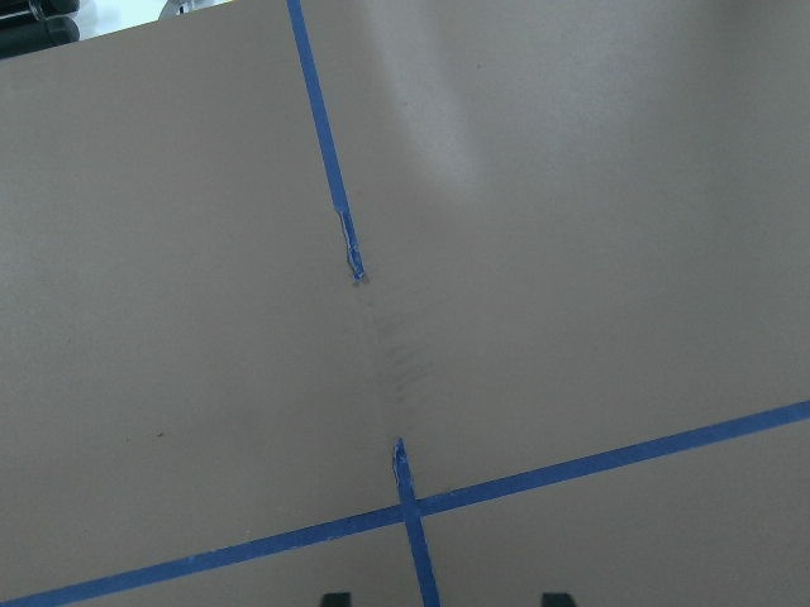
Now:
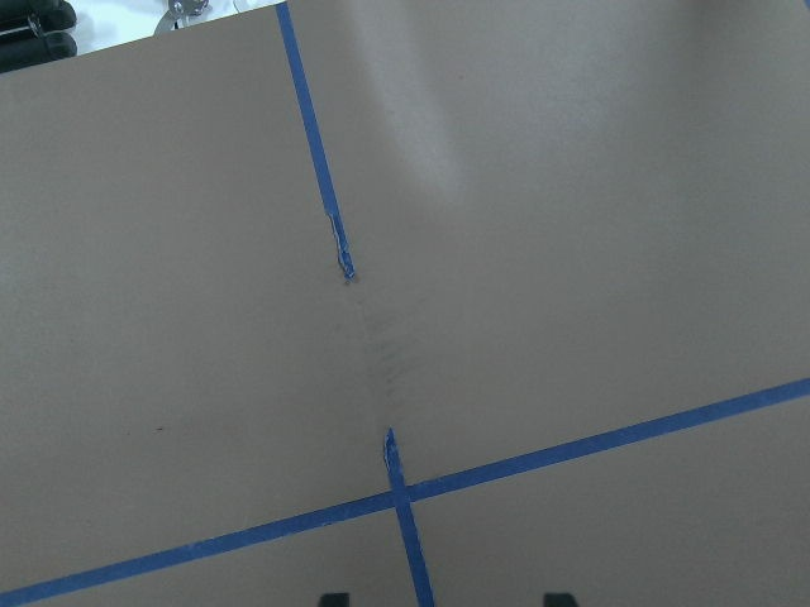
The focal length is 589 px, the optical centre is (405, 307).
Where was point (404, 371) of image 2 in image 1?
[415, 377]
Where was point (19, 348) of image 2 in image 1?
[16, 348]
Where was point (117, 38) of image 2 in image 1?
[120, 23]
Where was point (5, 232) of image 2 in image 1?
[2, 226]
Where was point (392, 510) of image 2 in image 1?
[402, 524]
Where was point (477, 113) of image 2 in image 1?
[495, 104]
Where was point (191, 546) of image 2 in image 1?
[192, 559]
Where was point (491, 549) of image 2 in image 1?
[506, 568]
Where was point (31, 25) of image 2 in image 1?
[31, 9]
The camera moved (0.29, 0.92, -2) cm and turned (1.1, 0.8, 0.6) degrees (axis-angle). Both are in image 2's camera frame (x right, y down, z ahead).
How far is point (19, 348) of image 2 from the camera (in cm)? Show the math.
Match in image 1: (16, 348)
Lens distortion: small
Without the rotation = (16, 348) rotated by (-1.1, -0.8, -0.6) degrees = (4, 364)
Shift in y = 364 − 348 = 16 px
Pixels from centre = 364 − 307 = 57 px
Depth = (focal length × move down − pixels from centre × move ahead) ÷ shift = (589 × 0.92 − 57 × (-2)) ÷ 16 = (541.88 − (-114)) ÷ 16 = 655.88 ÷ 16 = 41.0 cm
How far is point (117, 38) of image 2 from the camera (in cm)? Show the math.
Match in image 1: (120, 23)
Lens distortion: small
Without the rotation = (120, 23) rotated by (-1.1, -0.8, -0.6) degrees = (109, 38)
Shift in x = 109 − 117 = -8 px, too small to triangulate
Depth by eye ≈ 60.9 cm
